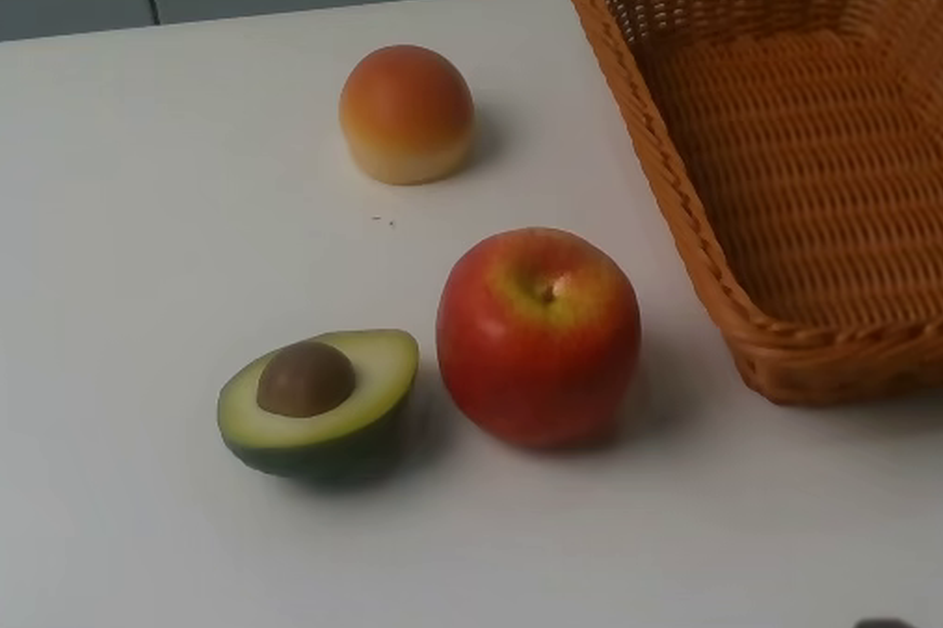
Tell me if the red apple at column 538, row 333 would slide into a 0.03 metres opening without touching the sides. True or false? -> false
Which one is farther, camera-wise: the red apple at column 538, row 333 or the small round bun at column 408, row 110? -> the small round bun
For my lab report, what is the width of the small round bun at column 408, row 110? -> 0.07 metres
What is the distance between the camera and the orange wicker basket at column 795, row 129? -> 0.58 metres
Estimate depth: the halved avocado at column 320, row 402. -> 0.44 metres
